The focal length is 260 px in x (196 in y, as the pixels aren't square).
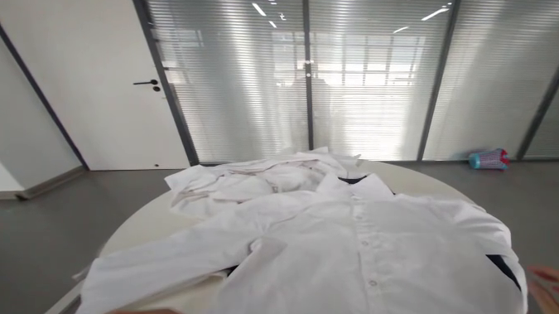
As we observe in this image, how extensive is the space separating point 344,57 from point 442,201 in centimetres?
533.3

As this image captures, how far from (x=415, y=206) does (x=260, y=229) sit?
0.339 m

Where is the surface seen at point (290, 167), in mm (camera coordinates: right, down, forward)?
(34, 41, 750)

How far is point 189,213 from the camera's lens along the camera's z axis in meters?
0.650

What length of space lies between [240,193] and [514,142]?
8.713 feet

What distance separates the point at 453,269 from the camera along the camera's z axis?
351 millimetres

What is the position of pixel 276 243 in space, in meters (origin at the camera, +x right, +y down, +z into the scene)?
(-0.005, 0.209, 0.479)

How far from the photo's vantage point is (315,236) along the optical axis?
1.602ft

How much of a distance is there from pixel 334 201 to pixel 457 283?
316mm

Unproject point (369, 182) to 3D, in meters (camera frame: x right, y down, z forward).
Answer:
(0.228, 0.087, 0.634)

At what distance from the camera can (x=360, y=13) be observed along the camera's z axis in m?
4.263

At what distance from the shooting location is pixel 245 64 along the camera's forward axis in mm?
3784

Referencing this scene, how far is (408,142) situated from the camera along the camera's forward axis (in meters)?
2.392

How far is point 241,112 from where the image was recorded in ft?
10.856

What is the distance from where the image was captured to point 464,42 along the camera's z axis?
1987 mm

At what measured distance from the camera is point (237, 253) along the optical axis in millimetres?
450
